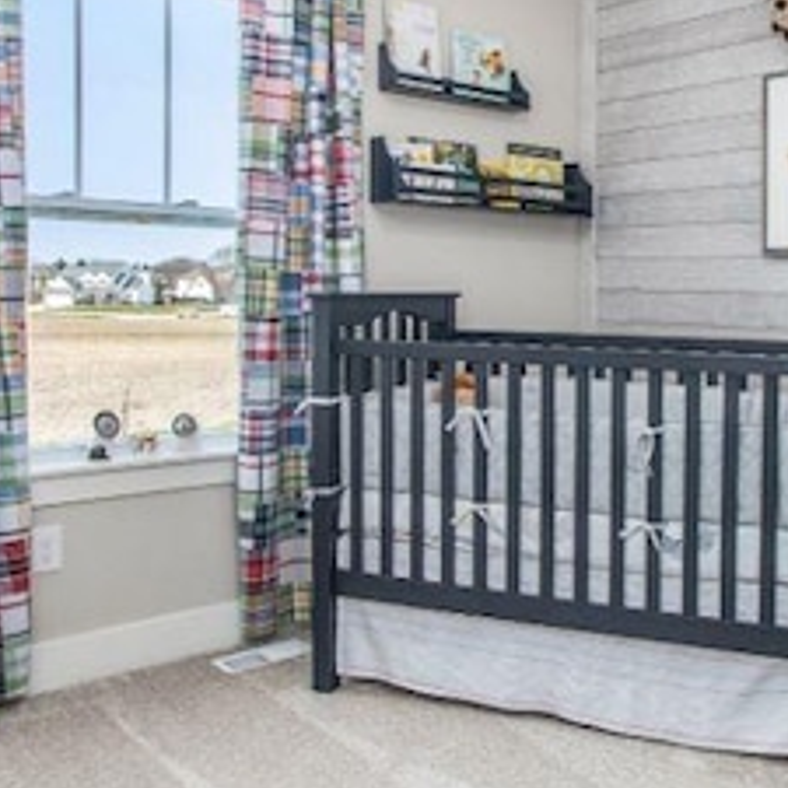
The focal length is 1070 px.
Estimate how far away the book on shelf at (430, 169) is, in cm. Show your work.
Opposite edges: (395, 165), (480, 173)
Actual size ≈ 27.5 cm
Apparent size = √((480 − 395)² + (173 − 165)²) = 85 px
Depth = focal length × actual size / apparent size = 1070 × 27.5 / 85 = 346.2 cm
